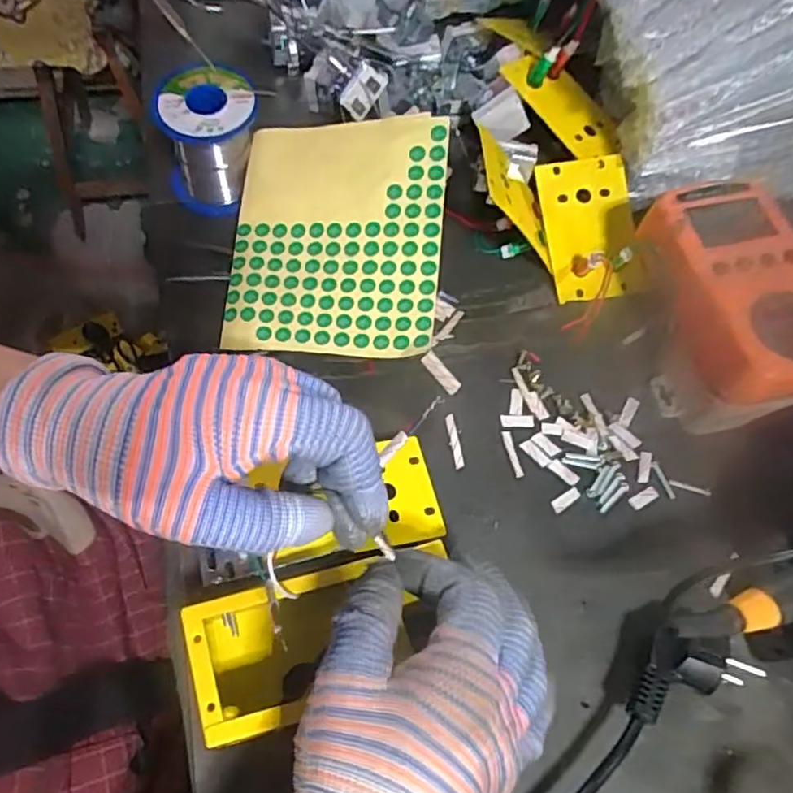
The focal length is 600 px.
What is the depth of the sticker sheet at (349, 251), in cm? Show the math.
Endpoints: (342, 123), (342, 357)
True size ≈ 14.7 cm
Size in pixels = 357 − 123 = 234 px
Depth = focal length × true size ÷ size in pixels = 600 × 14.7 ÷ 234 = 37.7 cm
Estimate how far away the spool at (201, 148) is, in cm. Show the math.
Endpoints: (203, 65), (204, 215)
True size ≈ 9.9 cm
Size in pixels = √((204 − 203)² + (215 − 65)²) = 150 px
Depth = focal length × true size ÷ size in pixels = 600 × 9.9 ÷ 150 = 39.6 cm
